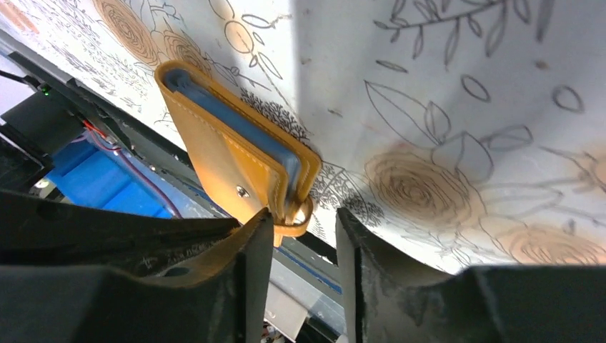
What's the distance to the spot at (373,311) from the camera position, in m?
~0.069 metres

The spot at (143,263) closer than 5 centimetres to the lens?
no

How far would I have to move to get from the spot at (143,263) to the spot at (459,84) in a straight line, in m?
~0.119 metres

